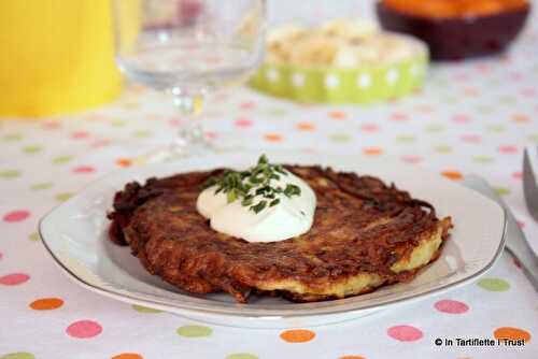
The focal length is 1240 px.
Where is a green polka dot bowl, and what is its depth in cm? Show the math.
Pixel: (343, 81)
Edges: (251, 85), (425, 74)
Size in the image = √((425 - 251)² + (85 - 74)²) = 174 px
Physical size ≈ 14.3 cm
Depth = focal length · physical size / size in the image = 1240 · 14.3 / 174 = 101.9 cm
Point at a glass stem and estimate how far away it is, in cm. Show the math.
Pixel: (189, 126)
Edges: (187, 155), (189, 96)
Size in the image = √((189 - 187)² + (155 - 96)²) = 59 px
Physical size ≈ 4.3 cm
Depth = focal length · physical size / size in the image = 1240 · 4.3 / 59 = 90.4 cm
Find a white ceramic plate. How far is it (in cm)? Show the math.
Pixel: (150, 290)
Edges: (50, 252), (501, 239)
Size in the image = √((501 - 50)² + (252 - 239)²) = 451 px
Physical size ≈ 23.1 cm
Depth = focal length · physical size / size in the image = 1240 · 23.1 / 451 = 63.5 cm
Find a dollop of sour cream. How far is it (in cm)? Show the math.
Pixel: (264, 219)
Edges: (202, 215), (314, 211)
Size in the image = √((314 - 202)² + (215 - 211)²) = 112 px
Physical size ≈ 5.7 cm
Depth = focal length · physical size / size in the image = 1240 · 5.7 / 112 = 63.1 cm
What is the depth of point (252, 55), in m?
0.940
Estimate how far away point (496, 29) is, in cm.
110.9
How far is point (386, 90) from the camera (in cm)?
101.9
